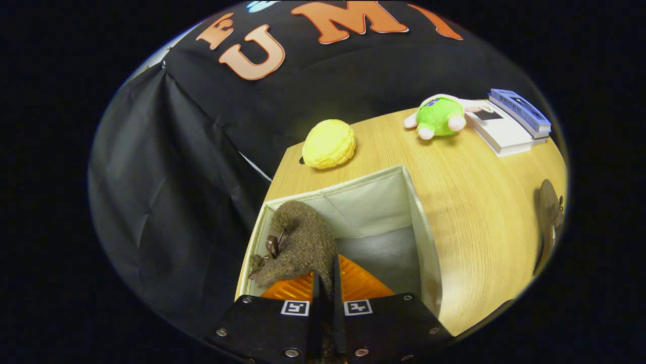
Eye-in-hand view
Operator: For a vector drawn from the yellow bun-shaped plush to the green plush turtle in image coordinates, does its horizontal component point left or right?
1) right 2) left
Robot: 1
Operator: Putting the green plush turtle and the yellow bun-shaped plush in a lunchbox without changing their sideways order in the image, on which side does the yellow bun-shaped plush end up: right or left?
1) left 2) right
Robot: 1
